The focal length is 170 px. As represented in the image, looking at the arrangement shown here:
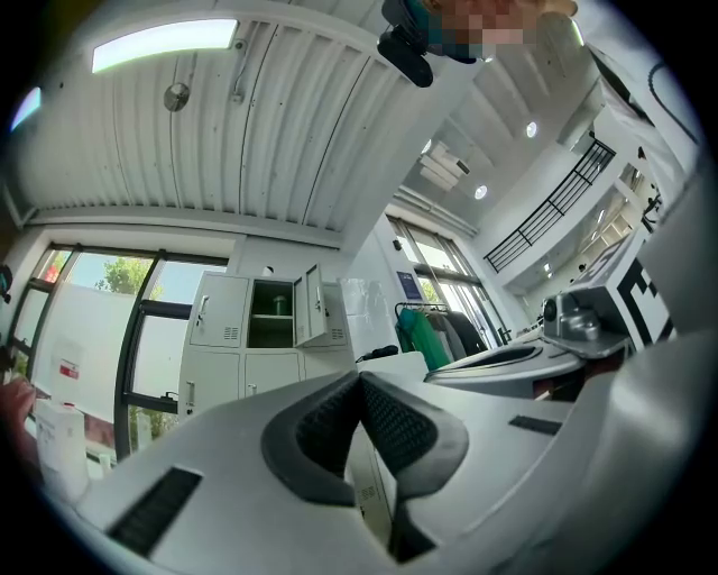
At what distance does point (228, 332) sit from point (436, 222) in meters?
5.61

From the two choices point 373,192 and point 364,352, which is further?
point 373,192

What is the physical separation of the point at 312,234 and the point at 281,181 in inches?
26.16

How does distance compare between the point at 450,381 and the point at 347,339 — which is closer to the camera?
the point at 450,381

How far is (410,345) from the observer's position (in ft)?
4.70

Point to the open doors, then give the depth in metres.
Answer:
(313, 307), 0.837 metres

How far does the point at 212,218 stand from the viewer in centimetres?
136.6

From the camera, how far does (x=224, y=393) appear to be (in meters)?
0.56

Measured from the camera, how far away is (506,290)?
15.832ft

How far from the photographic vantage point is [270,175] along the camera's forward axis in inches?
53.08

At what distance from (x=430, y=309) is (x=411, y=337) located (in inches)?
14.80

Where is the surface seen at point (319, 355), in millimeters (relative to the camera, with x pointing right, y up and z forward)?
(-201, -380, 858)

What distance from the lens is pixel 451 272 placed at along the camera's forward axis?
3.81 metres

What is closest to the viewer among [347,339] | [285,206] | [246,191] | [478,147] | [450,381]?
[450,381]

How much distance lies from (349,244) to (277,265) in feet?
2.83

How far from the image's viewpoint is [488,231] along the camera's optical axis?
5066mm

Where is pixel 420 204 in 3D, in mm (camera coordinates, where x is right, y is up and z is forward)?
(1786, 2248, 4348)

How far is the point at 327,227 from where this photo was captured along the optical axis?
201.9 cm
